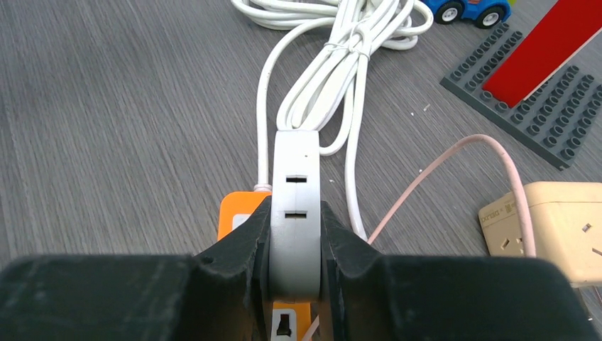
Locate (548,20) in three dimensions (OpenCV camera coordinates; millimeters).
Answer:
(176, -107, 217)

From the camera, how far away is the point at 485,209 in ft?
0.708

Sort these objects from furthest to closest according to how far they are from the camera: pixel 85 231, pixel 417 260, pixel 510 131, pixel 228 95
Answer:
pixel 510 131 > pixel 228 95 > pixel 85 231 > pixel 417 260

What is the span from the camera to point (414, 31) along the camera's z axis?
0.889 feet

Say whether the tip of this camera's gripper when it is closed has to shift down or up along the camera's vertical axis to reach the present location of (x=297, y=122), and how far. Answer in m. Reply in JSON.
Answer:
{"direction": "up", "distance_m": 0.051}

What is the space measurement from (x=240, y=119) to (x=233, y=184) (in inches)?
2.18

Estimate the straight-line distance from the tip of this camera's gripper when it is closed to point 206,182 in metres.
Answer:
0.089

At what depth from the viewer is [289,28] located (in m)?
0.284

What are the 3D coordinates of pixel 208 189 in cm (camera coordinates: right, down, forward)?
(-6.4, 1.2, 20.8)

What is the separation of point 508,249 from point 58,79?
1.125 feet

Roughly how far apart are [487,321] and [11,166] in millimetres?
267

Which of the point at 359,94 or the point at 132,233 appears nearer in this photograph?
the point at 132,233

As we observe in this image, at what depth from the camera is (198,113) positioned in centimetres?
23.6

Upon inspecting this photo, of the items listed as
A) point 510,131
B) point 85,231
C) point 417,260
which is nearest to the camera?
point 417,260

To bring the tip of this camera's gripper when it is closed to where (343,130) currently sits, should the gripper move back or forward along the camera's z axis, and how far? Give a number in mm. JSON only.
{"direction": "forward", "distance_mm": 68}

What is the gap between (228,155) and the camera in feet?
0.730

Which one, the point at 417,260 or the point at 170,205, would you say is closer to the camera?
the point at 417,260

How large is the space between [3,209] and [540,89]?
0.430 m

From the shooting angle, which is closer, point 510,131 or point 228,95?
point 228,95

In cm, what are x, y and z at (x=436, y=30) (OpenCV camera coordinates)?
(14.4, -15.1, 32.7)

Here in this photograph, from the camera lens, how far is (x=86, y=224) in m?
0.187

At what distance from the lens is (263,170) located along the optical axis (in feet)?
0.686

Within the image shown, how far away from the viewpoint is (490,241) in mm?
209

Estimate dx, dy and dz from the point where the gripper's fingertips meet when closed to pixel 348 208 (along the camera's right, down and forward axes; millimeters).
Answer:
(34, 8, 57)

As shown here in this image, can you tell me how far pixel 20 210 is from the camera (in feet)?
0.608

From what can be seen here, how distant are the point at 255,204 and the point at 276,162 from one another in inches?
2.65
